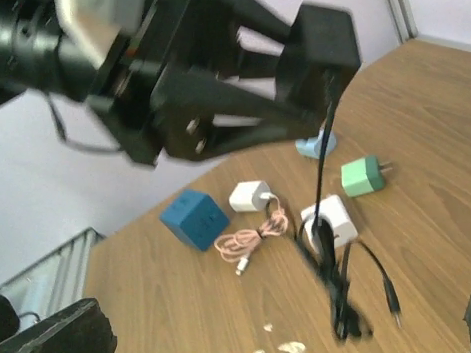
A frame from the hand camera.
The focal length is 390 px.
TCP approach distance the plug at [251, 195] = 39.9 centimetres.
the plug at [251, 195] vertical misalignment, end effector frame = Down 17.7 centimetres.
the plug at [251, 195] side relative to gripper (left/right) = Left.
